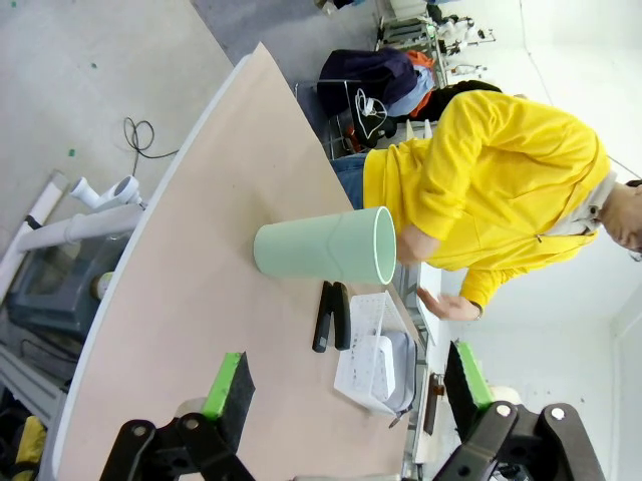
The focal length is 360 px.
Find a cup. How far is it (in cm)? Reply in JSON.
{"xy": [348, 246], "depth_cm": 37.9}
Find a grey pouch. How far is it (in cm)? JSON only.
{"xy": [404, 346], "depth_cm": 83.2}
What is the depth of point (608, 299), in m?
2.702
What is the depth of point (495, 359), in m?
3.535
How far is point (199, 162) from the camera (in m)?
0.363
